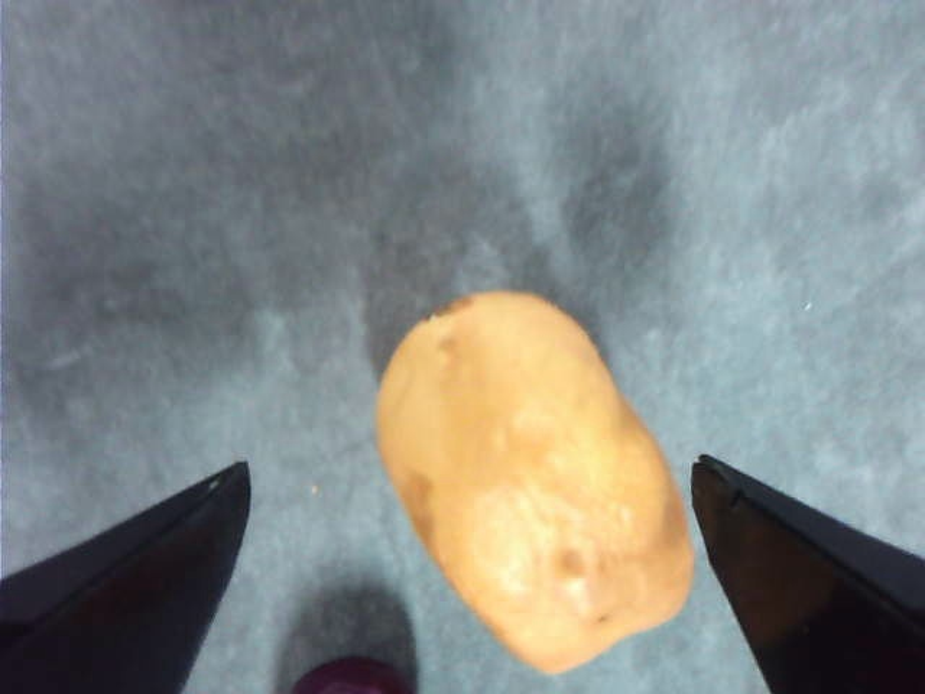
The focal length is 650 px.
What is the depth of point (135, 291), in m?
0.164
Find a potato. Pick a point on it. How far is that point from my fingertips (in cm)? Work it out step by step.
Where the fingertips would meet: pixel (472, 480), depth: about 13.3 cm
Potato: pixel (531, 477), depth: about 13.1 cm
Ahead = object depth - fingertip depth = 13.1 - 13.3 = -0.2 cm
Right of the fingertips: about 1.2 cm
Down from the fingertips: about -0.1 cm
Total distance = sqrt(ahead^2 + right^2 + down^2) = sqrt((-0.2)^2 + 1.2^2 + (-0.1)^2) = 1.2 cm
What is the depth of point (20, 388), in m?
0.158
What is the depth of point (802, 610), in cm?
9.8
